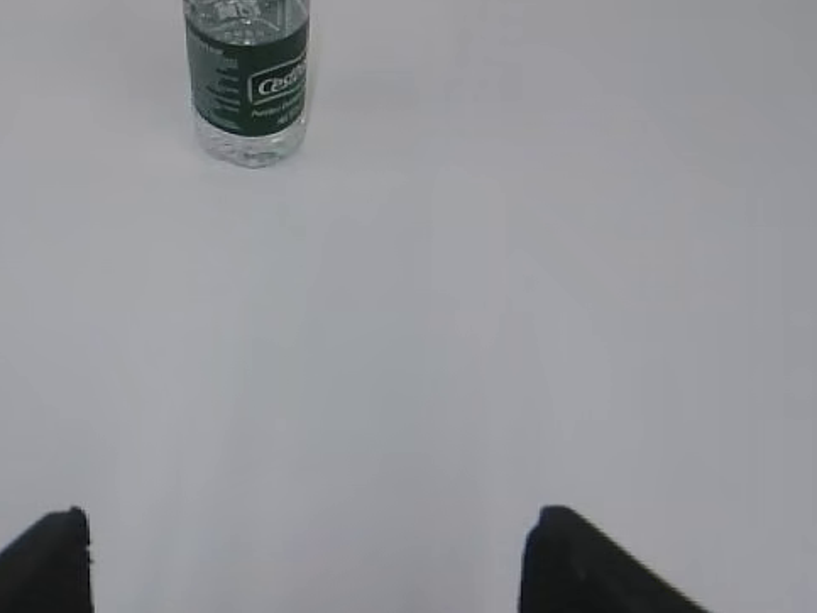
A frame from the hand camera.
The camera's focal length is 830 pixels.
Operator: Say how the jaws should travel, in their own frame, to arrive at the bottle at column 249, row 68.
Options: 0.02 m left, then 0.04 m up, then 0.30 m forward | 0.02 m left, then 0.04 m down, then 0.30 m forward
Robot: 0.02 m left, then 0.04 m up, then 0.30 m forward
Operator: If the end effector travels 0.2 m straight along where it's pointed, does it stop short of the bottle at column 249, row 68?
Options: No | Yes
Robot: Yes
